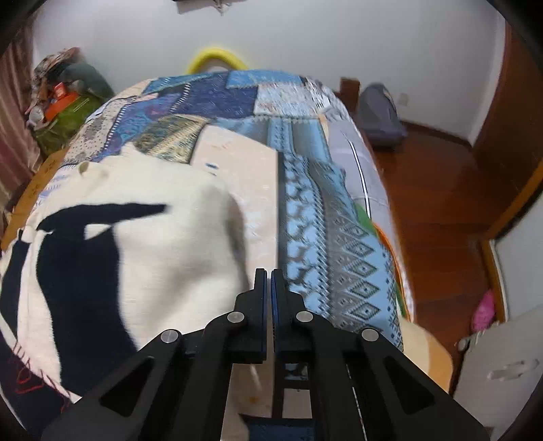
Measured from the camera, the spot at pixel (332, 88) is 110.5 centimetres away.
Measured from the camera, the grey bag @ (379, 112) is 92.8 centimetres away.
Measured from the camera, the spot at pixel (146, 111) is 43.4 centimetres away.
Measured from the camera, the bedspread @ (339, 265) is 13.5 centimetres away.
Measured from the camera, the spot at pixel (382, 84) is 99.8 centimetres away.
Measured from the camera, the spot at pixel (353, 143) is 31.7 centimetres away.
